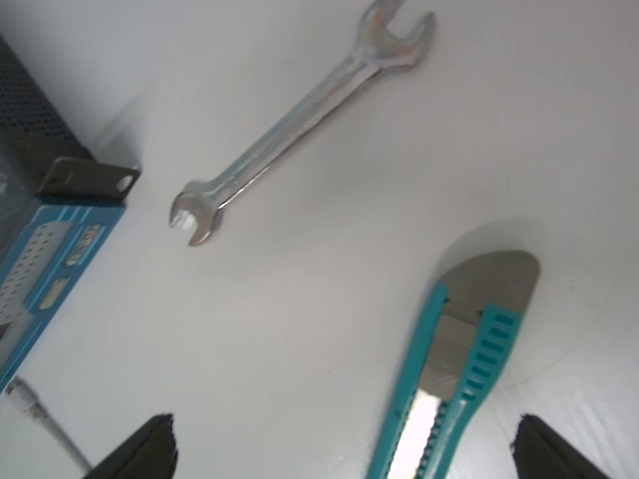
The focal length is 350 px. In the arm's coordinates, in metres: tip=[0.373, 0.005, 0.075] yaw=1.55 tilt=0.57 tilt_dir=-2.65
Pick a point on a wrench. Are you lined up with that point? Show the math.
Wrench: at (299, 114)
Where the gripper would land: (388, 363)
Error right in the image ≈ -0.040 m
Error up in the image ≈ 0.105 m
Image right, in the arm's axes = (cos(yaw), sin(yaw)) = (cos(1.55), sin(1.55)) = (0.021, 1.000)
Image up, in the arm's axes = (-sin(yaw), cos(yaw)) = (-1.000, 0.021)
Move = error right × image right + error up × image up = -0.040 × (0.021, 1.000) + 0.105 × (-1.000, 0.021) = (-0.106, -0.038) m
Goal = tip + move = (0.373, 0.005) + (-0.106, -0.038) = (0.267, -0.033) m
Distance to move = √((-0.106)² + (-0.038)²) = 0.113 m
Lined up (within 0.02 m)? 0.113 ≥ 0.02, so no
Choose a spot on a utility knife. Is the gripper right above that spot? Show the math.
Utility knife: at (445, 385)
Where the gripper would land: (388, 363)
Error right in the image ≈ 0.025 m
Error up in the image ≈ -0.001 m
Image right, in the arm's axes = (cos(yaw), sin(yaw)) = (cos(1.55), sin(1.55)) = (0.021, 1.000)
Image up, in the arm's axes = (-sin(yaw), cos(yaw)) = (-1.000, 0.021)
Move = error right × image right + error up × image up = 0.025 × (0.021, 1.000) + (-0.001) × (-1.000, 0.021) = (0.002, 0.025) m
Goal = tip + move = (0.373, 0.005) + (0.002, 0.025) = (0.375, 0.030) m
Distance to move = √(0.002² + 0.025²) = 0.025 m
Lined up (within 0.02 m)? 0.025 ≥ 0.02, so no
